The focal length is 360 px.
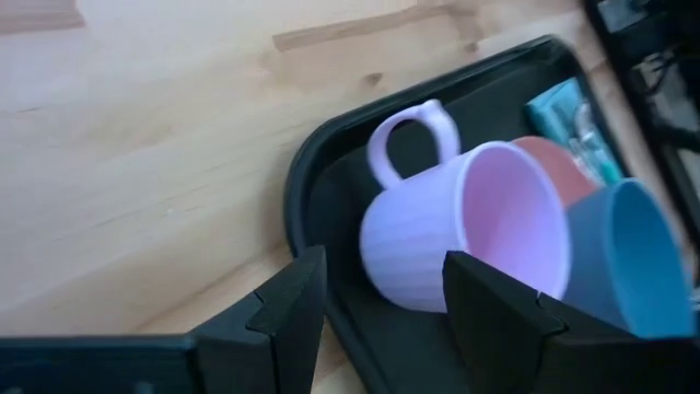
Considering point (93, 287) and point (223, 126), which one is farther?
point (223, 126)

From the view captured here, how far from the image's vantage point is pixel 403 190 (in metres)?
0.189

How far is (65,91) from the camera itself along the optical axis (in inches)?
6.23

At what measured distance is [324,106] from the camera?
236 mm

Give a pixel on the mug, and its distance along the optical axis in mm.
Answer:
(461, 236), 147 mm

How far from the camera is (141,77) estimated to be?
0.178 meters

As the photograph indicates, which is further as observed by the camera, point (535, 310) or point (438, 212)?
point (438, 212)

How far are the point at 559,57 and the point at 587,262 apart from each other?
29.4 cm

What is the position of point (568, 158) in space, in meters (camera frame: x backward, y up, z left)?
(-0.367, 0.044, -0.224)

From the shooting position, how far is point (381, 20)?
0.940 ft

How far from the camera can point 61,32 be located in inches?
6.40

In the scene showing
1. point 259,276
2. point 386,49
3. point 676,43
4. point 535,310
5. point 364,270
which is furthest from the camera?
point 676,43

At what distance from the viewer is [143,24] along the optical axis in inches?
7.22

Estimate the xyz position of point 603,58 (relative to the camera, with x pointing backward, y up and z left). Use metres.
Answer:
(-0.553, 0.224, -0.395)

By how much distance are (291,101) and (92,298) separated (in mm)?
147

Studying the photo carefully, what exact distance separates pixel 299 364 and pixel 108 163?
14.3 centimetres

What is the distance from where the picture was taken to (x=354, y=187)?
0.233 meters
